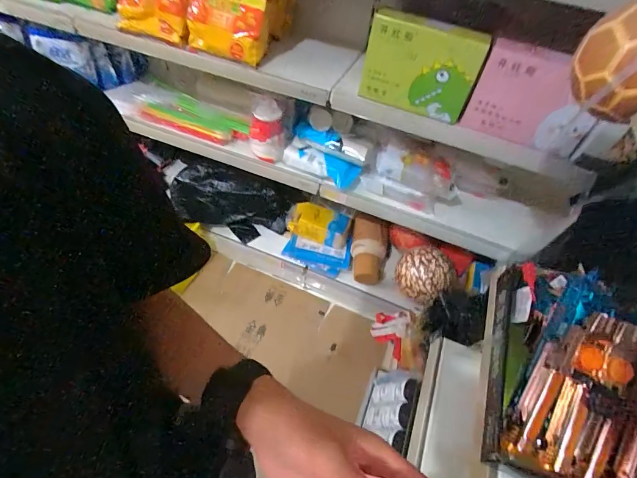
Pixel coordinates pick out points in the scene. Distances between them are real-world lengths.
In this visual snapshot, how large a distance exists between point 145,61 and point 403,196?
1.13 m

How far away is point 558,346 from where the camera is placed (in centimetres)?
42.3

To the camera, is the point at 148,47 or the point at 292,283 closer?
the point at 148,47

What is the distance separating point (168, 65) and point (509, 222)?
1349 mm

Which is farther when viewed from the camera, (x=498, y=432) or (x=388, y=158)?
(x=388, y=158)

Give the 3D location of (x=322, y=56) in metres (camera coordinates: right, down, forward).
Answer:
(0.011, -0.493, 0.950)

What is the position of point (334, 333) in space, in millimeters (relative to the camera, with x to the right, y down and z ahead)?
(69, 403, 1507)

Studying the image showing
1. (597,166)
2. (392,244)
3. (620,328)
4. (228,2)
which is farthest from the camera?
(392,244)

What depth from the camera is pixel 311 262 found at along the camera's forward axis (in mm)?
1498

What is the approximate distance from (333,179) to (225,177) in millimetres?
632

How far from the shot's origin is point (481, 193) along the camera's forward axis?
3.992 feet

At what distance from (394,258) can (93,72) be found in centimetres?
142.9

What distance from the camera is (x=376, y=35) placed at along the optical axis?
0.84 meters

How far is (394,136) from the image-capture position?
1.12 m

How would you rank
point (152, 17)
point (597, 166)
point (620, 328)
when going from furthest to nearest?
1. point (152, 17)
2. point (597, 166)
3. point (620, 328)

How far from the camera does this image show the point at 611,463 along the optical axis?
16.27 inches

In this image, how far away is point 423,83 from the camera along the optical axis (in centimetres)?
83.3

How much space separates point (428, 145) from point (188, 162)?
1.06 m

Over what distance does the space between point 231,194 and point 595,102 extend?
139.9 centimetres

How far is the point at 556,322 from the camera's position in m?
0.44

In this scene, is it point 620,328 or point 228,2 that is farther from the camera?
point 228,2

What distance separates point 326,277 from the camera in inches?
59.26

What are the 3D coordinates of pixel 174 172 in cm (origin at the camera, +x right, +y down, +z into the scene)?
(-65.5, -30.2, 160.5)
